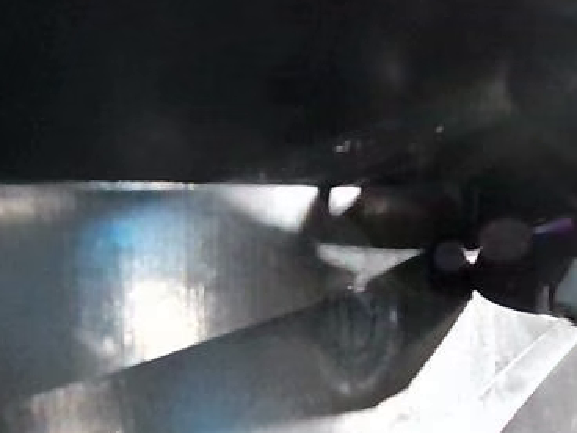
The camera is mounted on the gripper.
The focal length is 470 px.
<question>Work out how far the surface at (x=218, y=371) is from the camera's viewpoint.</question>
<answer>82 mm</answer>
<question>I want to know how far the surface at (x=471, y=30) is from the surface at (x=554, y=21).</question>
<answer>11 mm</answer>
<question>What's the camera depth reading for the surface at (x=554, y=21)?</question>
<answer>68 mm</answer>
